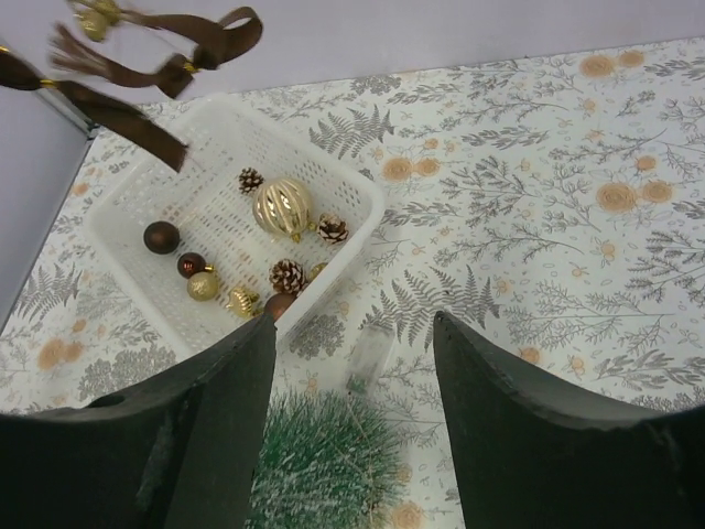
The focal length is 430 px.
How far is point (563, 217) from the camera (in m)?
0.488
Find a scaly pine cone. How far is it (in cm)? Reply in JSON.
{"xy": [288, 276], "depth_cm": 50.8}
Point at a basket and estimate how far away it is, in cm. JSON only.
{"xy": [228, 135], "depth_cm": 62.5}
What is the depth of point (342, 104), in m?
0.663
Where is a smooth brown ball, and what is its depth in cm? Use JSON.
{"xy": [162, 237], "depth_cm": 59.1}
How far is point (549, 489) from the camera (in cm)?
6.3
